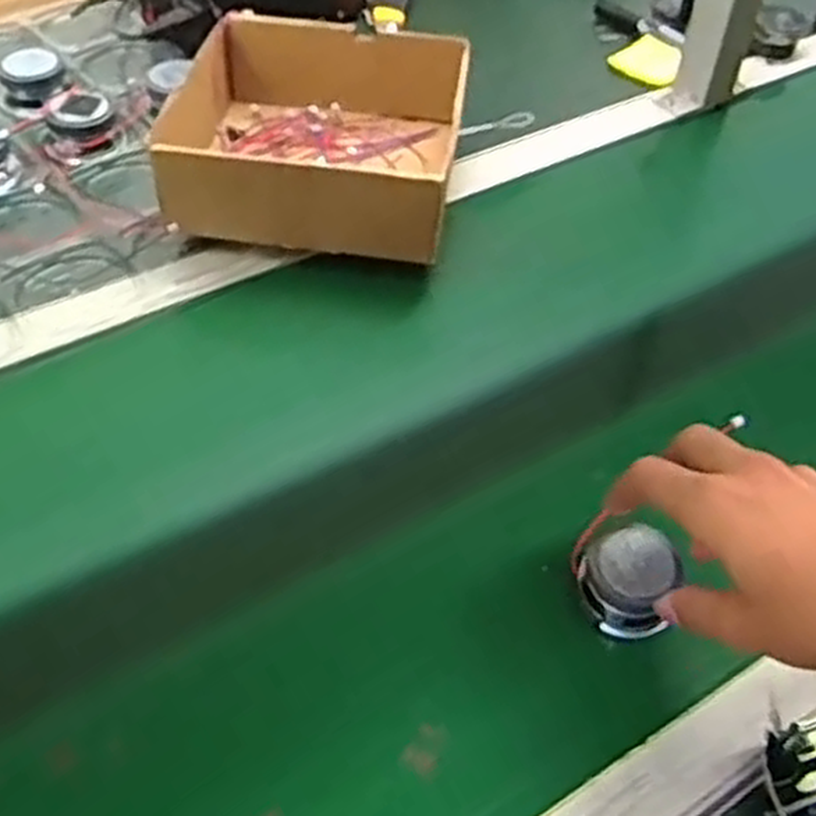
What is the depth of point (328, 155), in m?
0.69
